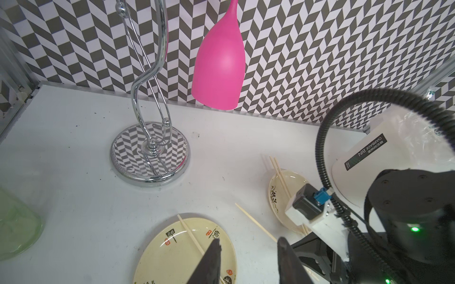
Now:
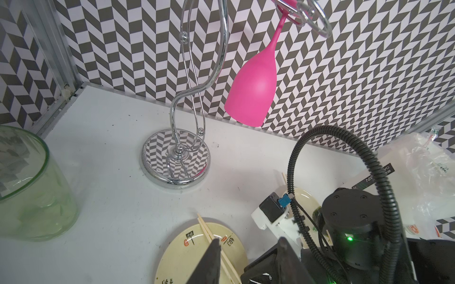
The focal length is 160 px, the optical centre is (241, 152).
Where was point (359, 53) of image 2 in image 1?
[343, 13]
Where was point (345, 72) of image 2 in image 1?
[330, 37]
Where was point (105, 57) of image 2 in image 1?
[56, 49]
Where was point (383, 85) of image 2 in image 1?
[373, 48]
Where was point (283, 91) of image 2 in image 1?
[264, 68]
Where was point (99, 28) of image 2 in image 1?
[40, 15]
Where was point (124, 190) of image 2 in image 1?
[95, 195]
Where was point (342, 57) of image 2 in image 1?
[325, 20]
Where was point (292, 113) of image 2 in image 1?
[278, 91]
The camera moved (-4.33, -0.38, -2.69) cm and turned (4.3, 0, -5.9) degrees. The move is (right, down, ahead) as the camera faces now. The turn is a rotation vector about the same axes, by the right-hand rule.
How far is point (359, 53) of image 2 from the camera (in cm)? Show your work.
Same point in image 1: (343, 13)
Lens distortion: small, but non-square pixels can throw off triangulation
Depth by eye ≈ 41.6 cm
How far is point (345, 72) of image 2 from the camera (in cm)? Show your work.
Same point in image 1: (330, 37)
Lens distortion: small, but non-square pixels can throw off triangulation
Depth by eye ≈ 45.4 cm
